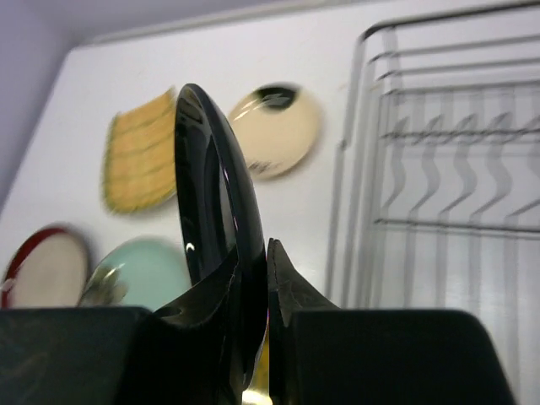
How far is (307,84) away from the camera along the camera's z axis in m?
0.492

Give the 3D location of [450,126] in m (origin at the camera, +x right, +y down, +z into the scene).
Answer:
(0.213, -0.094, 0.394)

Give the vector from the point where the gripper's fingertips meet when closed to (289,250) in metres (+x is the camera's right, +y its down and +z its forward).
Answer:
(0.028, 0.038, 0.273)

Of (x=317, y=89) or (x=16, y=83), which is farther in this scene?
(x=16, y=83)

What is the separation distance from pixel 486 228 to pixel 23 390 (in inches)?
15.73

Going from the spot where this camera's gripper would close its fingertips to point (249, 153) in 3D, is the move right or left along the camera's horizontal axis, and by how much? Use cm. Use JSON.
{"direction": "left", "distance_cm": 2.7}

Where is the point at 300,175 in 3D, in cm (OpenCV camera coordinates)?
(3.9, -3.9, 44.9)

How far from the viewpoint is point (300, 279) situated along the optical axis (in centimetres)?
9.8

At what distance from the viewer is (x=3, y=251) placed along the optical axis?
0.643m

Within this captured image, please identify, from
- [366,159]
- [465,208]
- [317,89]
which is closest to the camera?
[465,208]

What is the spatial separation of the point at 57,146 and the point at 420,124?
0.686 m

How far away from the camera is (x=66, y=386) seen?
1.18 inches

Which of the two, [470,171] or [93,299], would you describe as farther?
[93,299]

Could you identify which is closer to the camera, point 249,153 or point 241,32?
point 249,153

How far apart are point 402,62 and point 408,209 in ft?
0.680

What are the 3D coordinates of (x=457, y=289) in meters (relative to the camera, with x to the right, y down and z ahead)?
(0.191, 0.087, 0.339)

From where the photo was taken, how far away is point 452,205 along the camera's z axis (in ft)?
1.199

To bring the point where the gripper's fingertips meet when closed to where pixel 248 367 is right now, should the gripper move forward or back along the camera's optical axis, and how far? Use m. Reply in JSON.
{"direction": "back", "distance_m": 0.039}

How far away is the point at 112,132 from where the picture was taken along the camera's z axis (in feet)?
1.908

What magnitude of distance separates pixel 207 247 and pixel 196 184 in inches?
1.59

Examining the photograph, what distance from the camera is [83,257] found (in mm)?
545

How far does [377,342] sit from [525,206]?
396 mm

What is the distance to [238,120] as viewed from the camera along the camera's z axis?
515 millimetres

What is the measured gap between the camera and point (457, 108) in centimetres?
39.7

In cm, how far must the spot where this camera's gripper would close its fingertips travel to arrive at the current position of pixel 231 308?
6.2

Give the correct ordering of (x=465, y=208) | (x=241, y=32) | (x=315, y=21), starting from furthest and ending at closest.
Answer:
(x=241, y=32) → (x=315, y=21) → (x=465, y=208)

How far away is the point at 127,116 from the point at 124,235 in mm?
215
